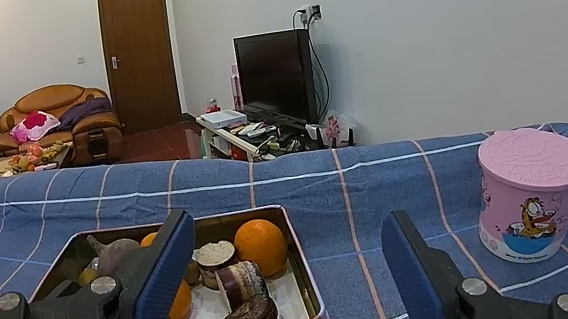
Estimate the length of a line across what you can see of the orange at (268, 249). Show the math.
True span ≈ 4.6 cm
Edges: (239, 229), (286, 262)
Span in the image = sqrt((286 - 239)^2 + (262 - 229)^2) = 57 px
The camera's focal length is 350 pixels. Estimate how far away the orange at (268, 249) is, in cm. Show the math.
Depth = focal length * true span / span in the image = 350 * 4.6 / 57 = 28.2 cm
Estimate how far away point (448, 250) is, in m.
0.268
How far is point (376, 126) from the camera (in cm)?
146.9
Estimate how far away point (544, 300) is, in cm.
17.9
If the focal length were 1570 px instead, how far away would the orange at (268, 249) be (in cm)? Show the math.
Depth = focal length * true span / span in the image = 1570 * 4.6 / 57 = 126.7 cm
